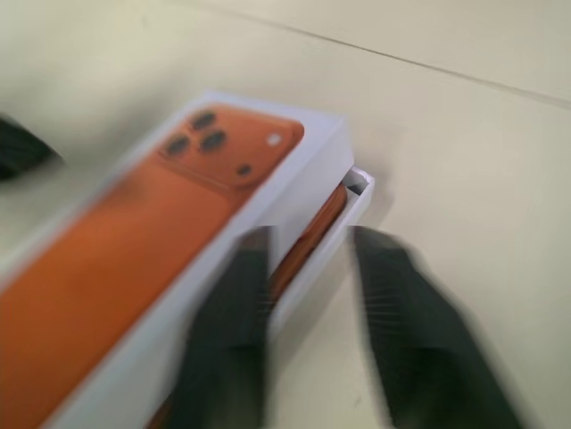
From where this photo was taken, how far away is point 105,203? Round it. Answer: That's 5 in.
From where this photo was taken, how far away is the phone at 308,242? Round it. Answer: That's 5 in.
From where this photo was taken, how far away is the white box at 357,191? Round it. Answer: That's 6 in.
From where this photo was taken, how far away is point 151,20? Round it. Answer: That's 12 in.
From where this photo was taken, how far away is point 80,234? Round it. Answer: That's 5 in.
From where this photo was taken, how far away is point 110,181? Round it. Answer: That's 6 in.
